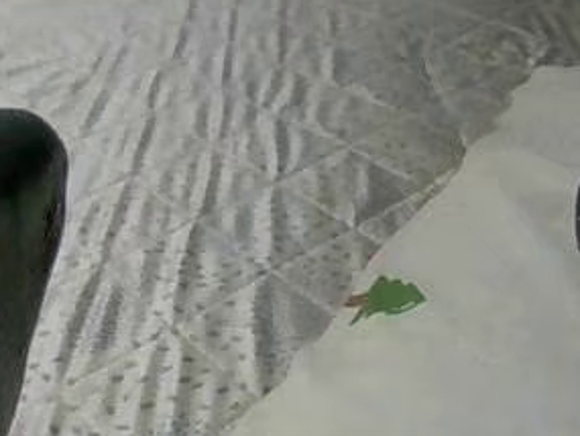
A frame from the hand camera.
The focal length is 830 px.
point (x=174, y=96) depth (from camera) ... 92.1 cm
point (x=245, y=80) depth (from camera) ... 95.2 cm
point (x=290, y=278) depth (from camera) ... 67.8 cm
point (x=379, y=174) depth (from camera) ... 79.8 cm
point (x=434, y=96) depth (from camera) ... 91.7 cm
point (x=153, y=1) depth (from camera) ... 115.4 cm
